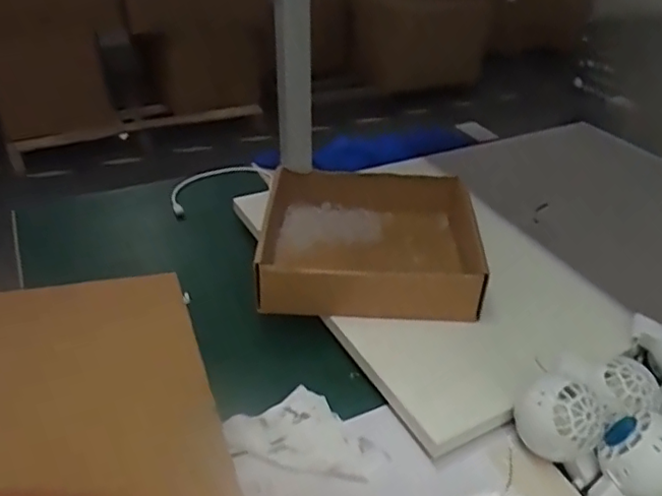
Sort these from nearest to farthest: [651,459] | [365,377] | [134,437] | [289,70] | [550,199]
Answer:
1. [651,459]
2. [365,377]
3. [289,70]
4. [134,437]
5. [550,199]

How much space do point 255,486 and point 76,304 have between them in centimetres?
30.2

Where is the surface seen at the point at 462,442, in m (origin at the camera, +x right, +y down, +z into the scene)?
(0.099, 0.147, 0.456)

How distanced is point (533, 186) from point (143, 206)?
1.890ft

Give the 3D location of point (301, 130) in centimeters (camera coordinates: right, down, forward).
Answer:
(-3.4, -13.7, 71.2)

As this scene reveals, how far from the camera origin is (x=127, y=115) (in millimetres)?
2511

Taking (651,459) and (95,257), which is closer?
(651,459)

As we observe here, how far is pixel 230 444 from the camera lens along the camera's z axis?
1.538 feet

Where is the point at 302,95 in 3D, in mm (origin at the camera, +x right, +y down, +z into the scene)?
(-31, -169, 677)

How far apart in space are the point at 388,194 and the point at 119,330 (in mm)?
330

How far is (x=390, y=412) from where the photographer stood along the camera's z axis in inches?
19.34

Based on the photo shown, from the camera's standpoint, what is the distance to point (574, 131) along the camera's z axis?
35.18 inches

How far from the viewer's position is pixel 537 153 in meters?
0.896

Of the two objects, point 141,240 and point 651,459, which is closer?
point 651,459

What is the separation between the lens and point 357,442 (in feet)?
1.545

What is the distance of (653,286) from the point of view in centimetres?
102.7

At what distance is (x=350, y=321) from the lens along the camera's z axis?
1.816 feet

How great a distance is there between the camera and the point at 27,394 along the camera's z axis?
711 millimetres

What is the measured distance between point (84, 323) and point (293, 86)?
335mm

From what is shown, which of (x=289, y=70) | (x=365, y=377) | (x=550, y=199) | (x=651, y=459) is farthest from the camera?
(x=550, y=199)

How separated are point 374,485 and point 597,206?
71.3 cm

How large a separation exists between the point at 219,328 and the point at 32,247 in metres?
0.272

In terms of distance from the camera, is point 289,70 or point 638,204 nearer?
point 289,70
